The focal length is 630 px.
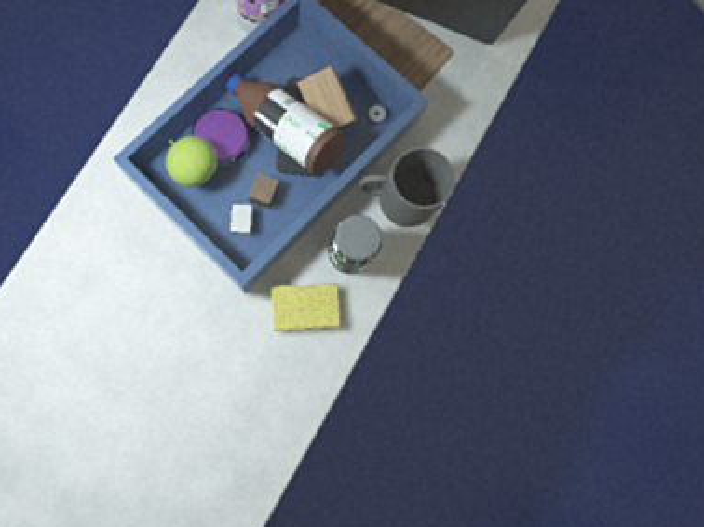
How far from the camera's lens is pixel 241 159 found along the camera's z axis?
937 mm

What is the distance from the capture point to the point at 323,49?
3.263 feet

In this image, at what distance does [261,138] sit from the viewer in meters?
0.955

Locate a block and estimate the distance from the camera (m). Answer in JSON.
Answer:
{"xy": [328, 97], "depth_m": 0.906}

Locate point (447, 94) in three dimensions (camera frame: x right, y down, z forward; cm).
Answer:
(14.8, -26.7, 100.8)

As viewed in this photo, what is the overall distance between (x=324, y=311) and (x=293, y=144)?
24.0cm

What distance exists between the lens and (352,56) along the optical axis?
0.949m

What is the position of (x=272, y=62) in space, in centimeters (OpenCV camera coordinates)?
(-12.6, -31.8, 98.1)

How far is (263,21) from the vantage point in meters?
0.914

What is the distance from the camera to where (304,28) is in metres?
0.991

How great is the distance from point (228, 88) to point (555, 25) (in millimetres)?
1446

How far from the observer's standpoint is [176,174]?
0.849 meters

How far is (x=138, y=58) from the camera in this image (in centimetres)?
185.0

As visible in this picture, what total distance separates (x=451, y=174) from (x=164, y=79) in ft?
1.534
